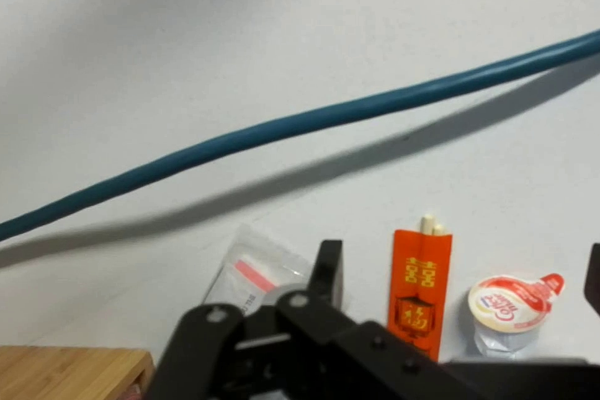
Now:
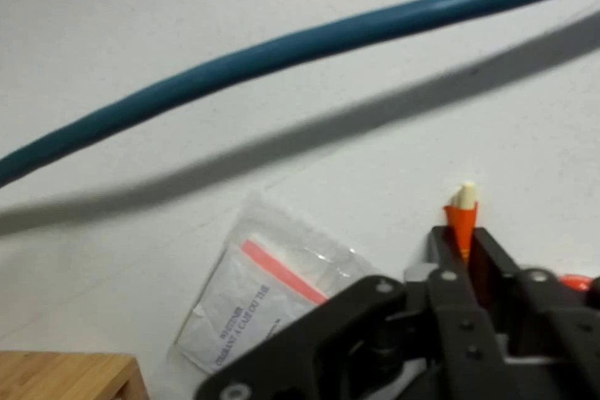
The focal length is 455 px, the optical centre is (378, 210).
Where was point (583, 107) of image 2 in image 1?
[485, 166]
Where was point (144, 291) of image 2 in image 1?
[159, 299]
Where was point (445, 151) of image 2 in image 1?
[387, 195]
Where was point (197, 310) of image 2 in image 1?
hidden
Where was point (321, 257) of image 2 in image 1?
[296, 272]
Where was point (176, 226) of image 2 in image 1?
[185, 248]
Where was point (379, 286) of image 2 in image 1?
on the gripper
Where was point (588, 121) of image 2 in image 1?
[489, 175]
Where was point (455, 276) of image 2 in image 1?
on the gripper
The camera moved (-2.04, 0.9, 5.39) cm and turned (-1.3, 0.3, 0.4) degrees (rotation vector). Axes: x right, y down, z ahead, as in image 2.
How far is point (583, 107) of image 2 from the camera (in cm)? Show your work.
Same point in image 1: (485, 166)
Lens distortion: small
Corrected for the turn = (485, 166) rotated by (1.3, -0.3, -0.4) degrees = (482, 155)
Parallax in x = 482 - 583 = -101 px
Pixels from centre = 482 - 378 = 104 px
Depth = (focal length × move right - pixels from centre × move ahead) / parallax = (455 × (-2.04) - 104 × 5.39) / (-101) = (-928.2 - 560.56) / (-101) = -1488.76 / (-101) = 14.7 cm
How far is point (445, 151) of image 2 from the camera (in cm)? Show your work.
Same point in image 1: (387, 195)
Lens distortion: small
Corrected for the turn = (387, 195) rotated by (1.3, -0.3, -0.4) degrees = (384, 185)
Parallax in x = 384 - 445 = -61 px
Pixels from centre = 384 - 378 = 6 px
Depth = (focal length × move right - pixels from centre × move ahead) / parallax = (455 × (-2.04) - 6 × 5.39) / (-61) = (-928.2 - 32.34) / (-61) = -960.54 / (-61) = 15.7 cm
